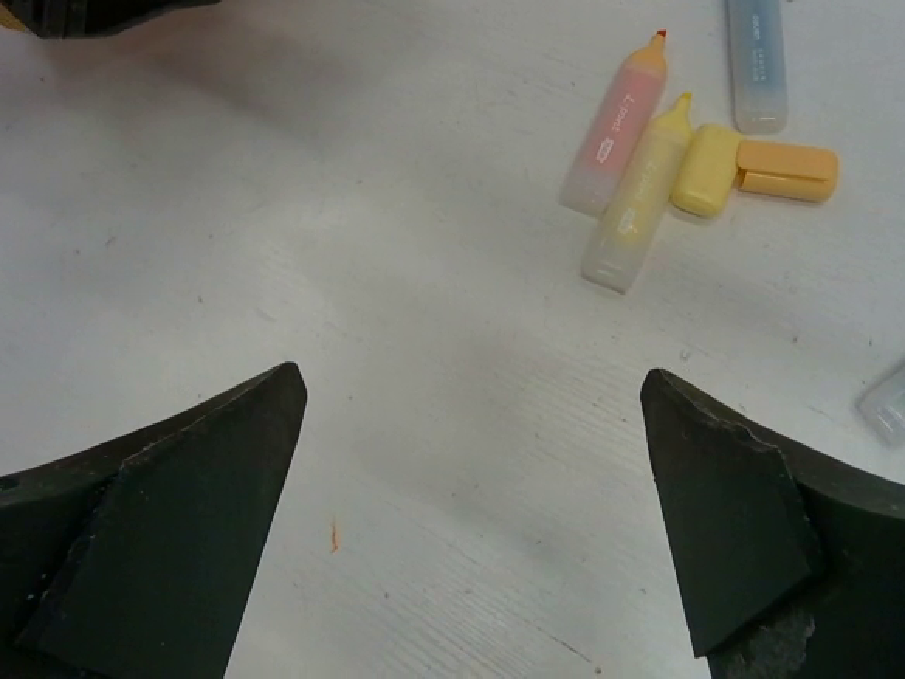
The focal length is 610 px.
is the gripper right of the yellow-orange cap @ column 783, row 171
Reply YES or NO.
NO
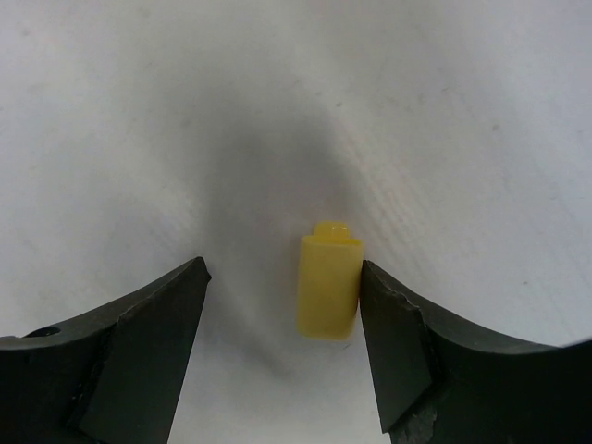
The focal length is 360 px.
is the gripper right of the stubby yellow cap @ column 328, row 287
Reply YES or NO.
NO
